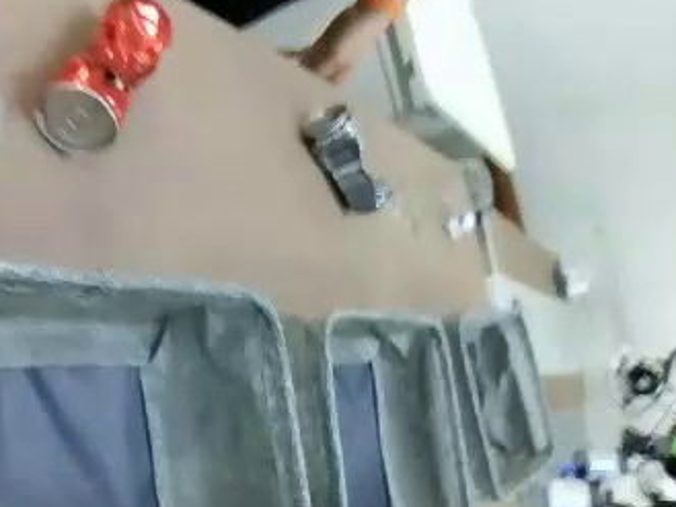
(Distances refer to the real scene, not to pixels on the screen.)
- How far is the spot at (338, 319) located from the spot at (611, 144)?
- 344.3 cm
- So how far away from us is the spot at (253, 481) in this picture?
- 44.3 cm
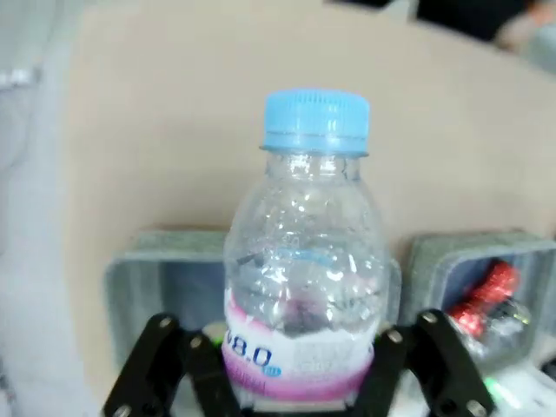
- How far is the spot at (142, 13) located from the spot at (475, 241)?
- 50.7 cm
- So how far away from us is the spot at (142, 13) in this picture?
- 30.3 cm
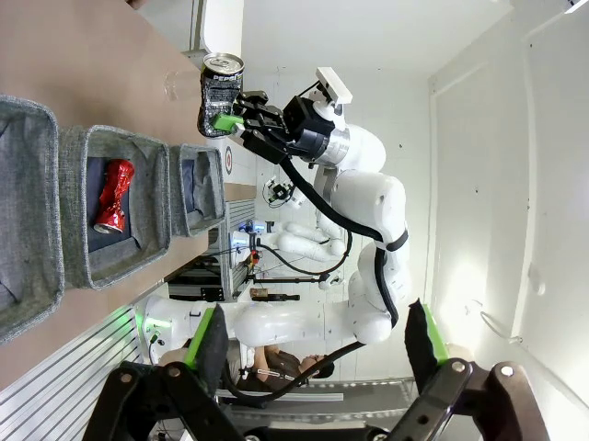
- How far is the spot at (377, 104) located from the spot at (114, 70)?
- 344.4 cm
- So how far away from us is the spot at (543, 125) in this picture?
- 169.0 cm
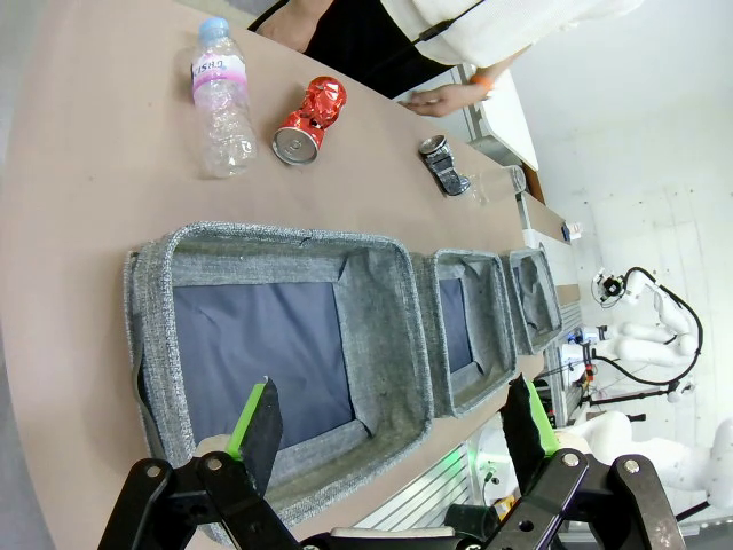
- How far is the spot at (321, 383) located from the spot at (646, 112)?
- 375.1 cm
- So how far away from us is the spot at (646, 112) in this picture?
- 280.4 cm
